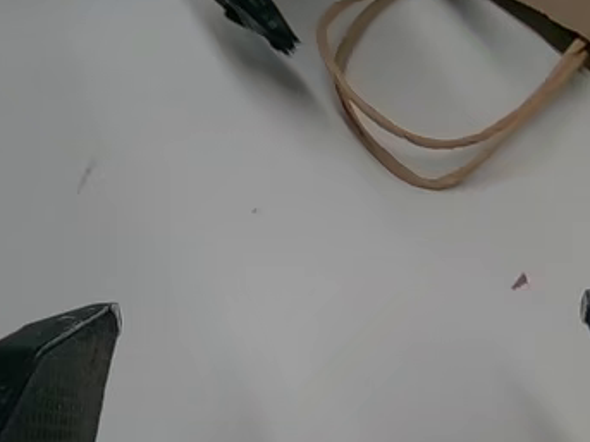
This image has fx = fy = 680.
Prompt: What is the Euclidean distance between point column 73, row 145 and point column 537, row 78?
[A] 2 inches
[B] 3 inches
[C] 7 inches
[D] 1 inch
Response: C

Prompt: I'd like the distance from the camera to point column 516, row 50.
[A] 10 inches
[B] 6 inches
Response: A

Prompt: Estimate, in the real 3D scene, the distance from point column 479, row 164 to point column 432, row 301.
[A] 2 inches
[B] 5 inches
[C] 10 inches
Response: A

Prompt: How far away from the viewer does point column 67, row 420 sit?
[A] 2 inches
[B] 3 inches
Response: B

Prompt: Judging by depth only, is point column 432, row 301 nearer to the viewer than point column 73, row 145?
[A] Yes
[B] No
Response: A

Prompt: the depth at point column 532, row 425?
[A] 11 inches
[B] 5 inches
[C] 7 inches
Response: C

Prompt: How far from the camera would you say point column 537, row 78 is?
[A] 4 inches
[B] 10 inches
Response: B

